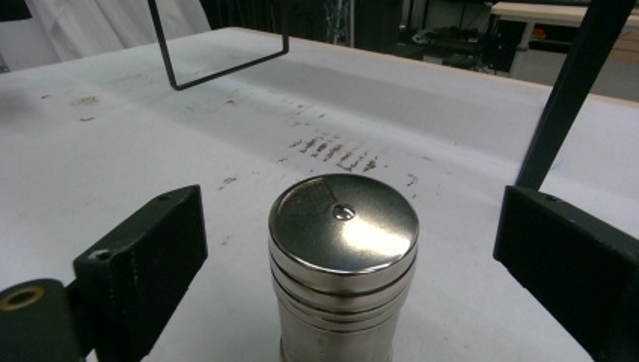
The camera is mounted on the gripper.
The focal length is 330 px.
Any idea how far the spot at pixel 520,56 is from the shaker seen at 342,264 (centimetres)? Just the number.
173.0

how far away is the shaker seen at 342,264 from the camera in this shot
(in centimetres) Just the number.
7.8

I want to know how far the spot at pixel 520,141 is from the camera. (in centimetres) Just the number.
28.4

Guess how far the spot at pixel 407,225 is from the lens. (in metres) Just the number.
0.088

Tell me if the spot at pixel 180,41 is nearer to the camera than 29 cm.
No.

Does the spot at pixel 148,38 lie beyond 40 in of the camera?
Yes.

